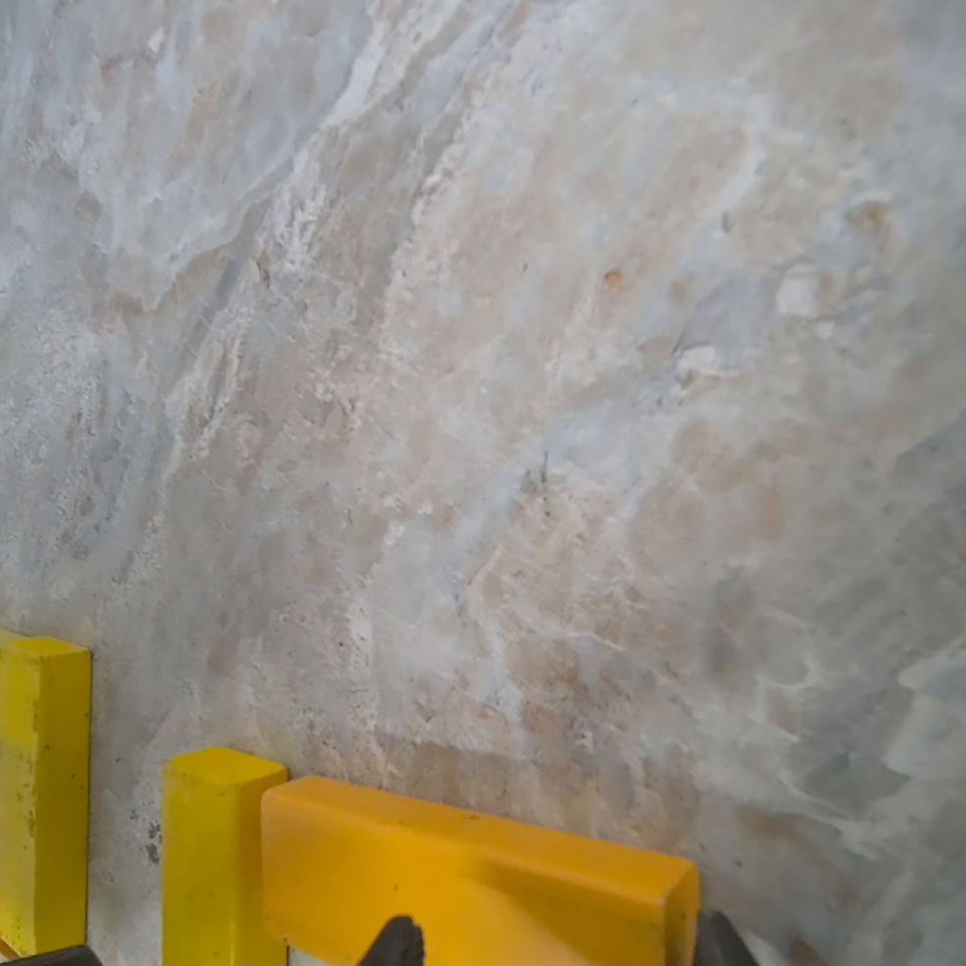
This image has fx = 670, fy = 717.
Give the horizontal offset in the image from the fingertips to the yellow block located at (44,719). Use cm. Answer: Left 15.4cm.
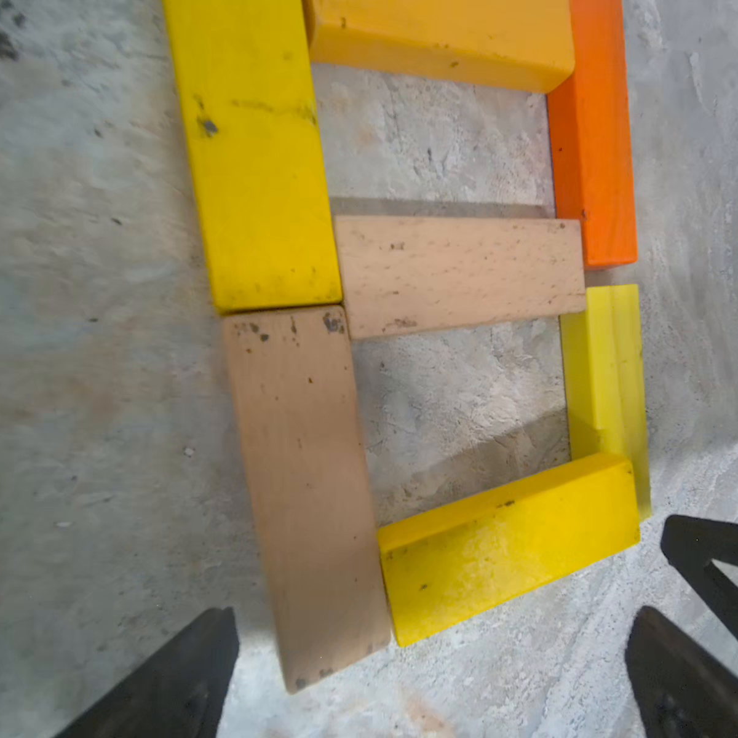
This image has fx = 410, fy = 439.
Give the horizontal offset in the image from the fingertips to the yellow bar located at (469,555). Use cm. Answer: Right 1.2cm.
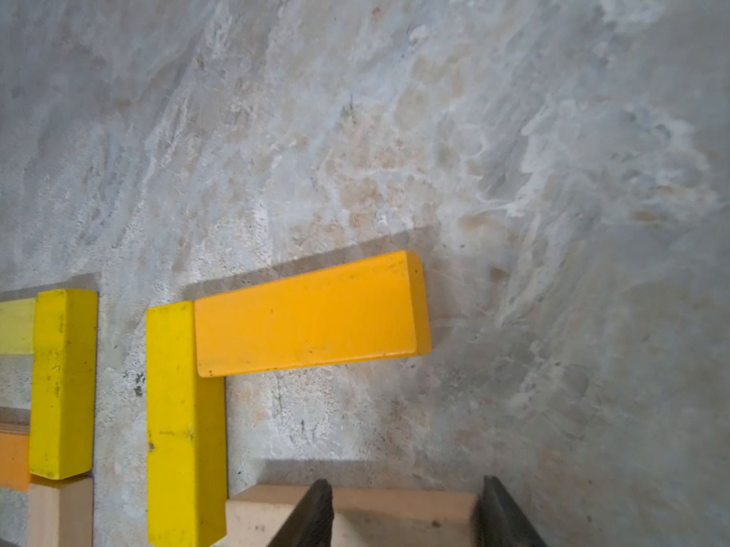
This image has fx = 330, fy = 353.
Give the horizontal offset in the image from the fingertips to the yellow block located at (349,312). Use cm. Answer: Left 1.7cm.
